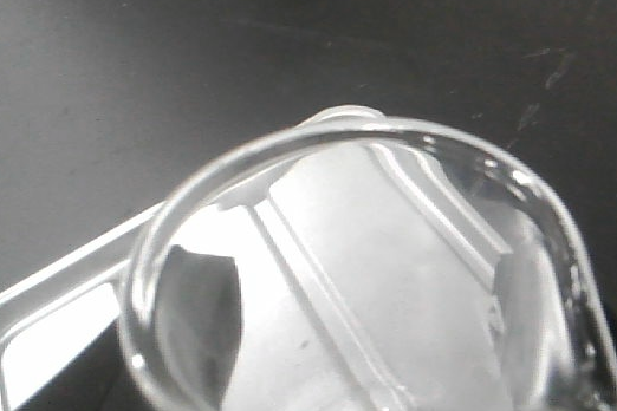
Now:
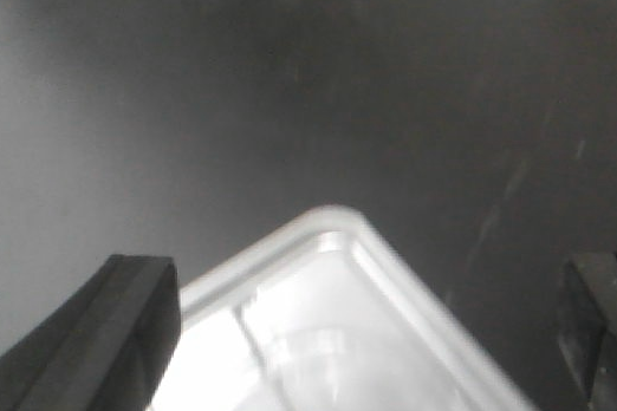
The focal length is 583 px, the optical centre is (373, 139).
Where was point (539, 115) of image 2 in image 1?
[584, 7]
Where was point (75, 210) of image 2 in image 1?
[75, 113]
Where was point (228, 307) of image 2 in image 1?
[237, 204]
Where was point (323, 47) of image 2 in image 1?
out of view
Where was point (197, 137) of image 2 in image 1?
[206, 40]
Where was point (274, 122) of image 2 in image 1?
[288, 23]
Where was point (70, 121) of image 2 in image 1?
[72, 27]
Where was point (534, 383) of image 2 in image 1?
hidden
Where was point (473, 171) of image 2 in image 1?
[509, 66]
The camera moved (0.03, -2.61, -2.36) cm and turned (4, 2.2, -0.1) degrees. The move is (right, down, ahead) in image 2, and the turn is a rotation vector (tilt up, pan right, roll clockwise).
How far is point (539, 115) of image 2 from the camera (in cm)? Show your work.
Same point in image 1: (584, 7)
Lens distortion: small
Without the rotation = (584, 7) rotated by (-4, -2.2, 0.1) degrees = (557, 51)
Parallax in y = 51 - 115 = -64 px
Pixels from centre = 51 - 139 = -88 px
Depth = (focal length * move down - pixels from centre * move ahead) / parallax = (583 * (-2.61) - (-88) * (-2.36)) / (-64) = (-1521.63 - 207.68) / (-64) = -1729.31 / (-64) = 27.0 cm
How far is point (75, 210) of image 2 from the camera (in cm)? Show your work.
Same point in image 1: (75, 113)
Lens distortion: small
Without the rotation = (75, 113) rotated by (-4, -2.2, 0.1) degrees = (46, 153)
Parallax in y = 153 - 210 = -57 px
Pixels from centre = 153 - 139 = 14 px
Depth = (focal length * move down - pixels from centre * move ahead) / parallax = (583 * (-2.61) - 14 * (-2.36)) / (-57) = (-1521.63 - (-33.04)) / (-57) = -1488.59 / (-57) = 26.1 cm
